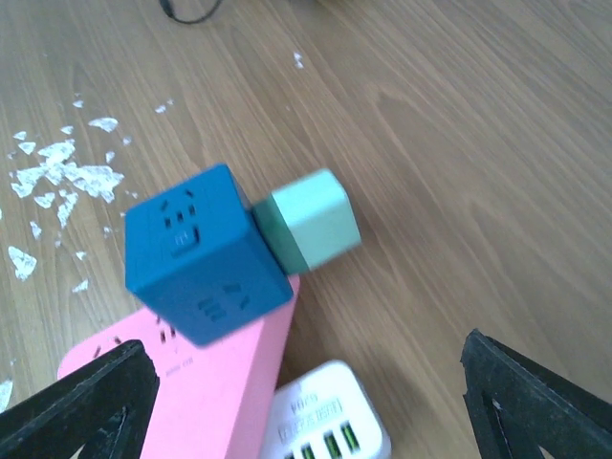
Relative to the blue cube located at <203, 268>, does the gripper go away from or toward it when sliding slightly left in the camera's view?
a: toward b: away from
a
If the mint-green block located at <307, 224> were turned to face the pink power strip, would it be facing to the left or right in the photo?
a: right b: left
b
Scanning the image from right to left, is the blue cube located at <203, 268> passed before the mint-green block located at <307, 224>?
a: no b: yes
a
